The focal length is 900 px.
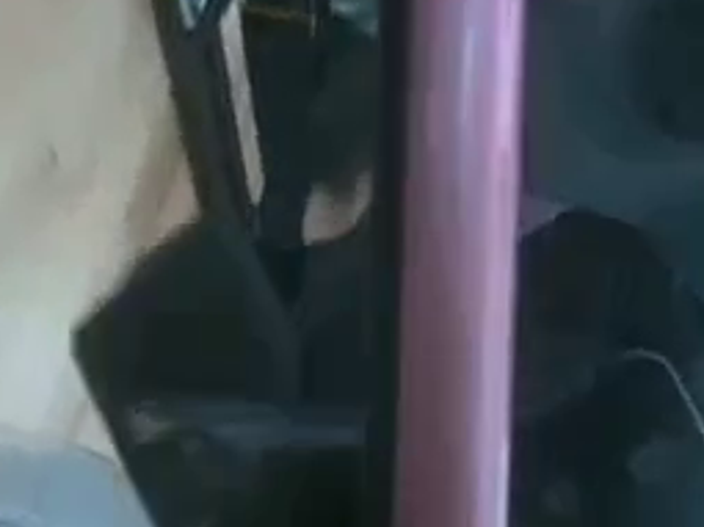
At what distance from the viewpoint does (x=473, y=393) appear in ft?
0.196

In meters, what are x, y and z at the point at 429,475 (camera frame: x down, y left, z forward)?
(0.014, -0.005, 0.059)

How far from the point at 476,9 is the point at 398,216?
0.014 metres

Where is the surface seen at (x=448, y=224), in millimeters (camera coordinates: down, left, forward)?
(-2, -6, 60)

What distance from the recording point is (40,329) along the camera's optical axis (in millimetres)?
460

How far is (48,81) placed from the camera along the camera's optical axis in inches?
17.62

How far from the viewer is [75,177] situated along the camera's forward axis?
491mm

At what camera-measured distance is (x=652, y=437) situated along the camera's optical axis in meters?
0.188

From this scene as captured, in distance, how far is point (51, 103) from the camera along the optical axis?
0.453 m

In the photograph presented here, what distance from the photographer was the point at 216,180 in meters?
0.744

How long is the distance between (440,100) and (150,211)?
57.6 cm

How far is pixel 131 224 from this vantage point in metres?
0.582

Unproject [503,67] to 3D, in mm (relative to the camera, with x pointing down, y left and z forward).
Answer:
(-13, -10, 61)

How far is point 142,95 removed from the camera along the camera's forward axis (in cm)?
58.6
